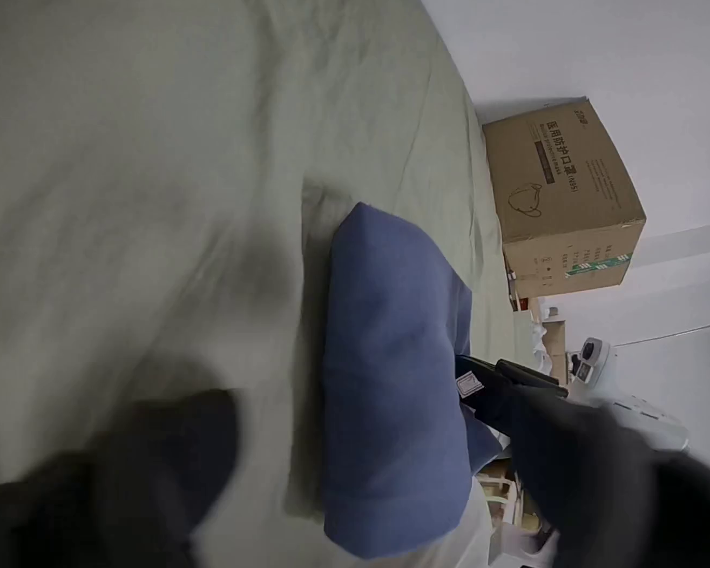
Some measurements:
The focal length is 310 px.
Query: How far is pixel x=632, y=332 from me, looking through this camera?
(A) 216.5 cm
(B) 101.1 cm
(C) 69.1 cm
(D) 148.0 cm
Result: (A)
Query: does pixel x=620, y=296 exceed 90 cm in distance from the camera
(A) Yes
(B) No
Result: (A)
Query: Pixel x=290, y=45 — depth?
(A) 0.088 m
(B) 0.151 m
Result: (B)
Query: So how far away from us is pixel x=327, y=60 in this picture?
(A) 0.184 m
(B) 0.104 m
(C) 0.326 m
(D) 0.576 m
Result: (A)
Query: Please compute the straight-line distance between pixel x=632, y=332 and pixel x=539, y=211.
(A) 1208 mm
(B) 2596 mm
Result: (B)
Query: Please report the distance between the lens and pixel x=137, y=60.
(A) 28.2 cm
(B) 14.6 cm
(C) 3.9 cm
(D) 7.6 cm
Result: (D)
